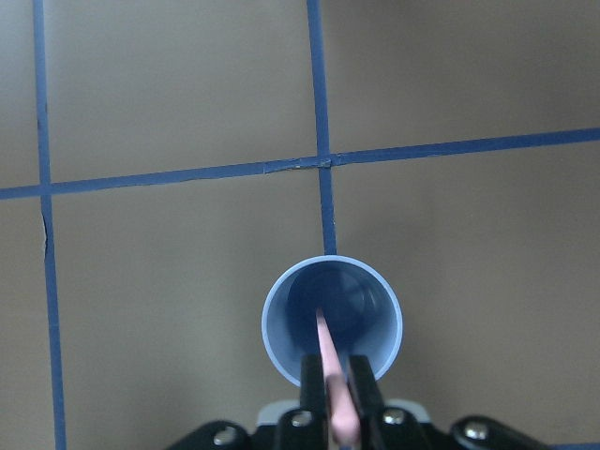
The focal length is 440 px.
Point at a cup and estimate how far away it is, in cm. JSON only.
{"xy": [357, 300], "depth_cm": 34.3}
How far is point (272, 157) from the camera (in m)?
0.360
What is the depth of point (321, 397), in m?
0.128
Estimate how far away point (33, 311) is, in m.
0.376
